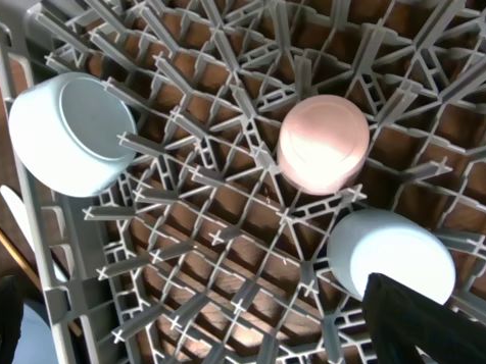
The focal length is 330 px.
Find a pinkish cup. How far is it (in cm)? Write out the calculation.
Location: (324, 132)
Endpoints: (280, 139), (366, 150)
Size in the image = √((366 - 280)² + (150 - 139)²) = 87 px
Real size ≈ 5.5 cm
Depth = focal length · real size / size in the image = 330 · 5.5 / 87 = 20.9 cm
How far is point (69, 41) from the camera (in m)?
0.378
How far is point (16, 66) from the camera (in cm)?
40.3
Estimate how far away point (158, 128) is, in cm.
37.1
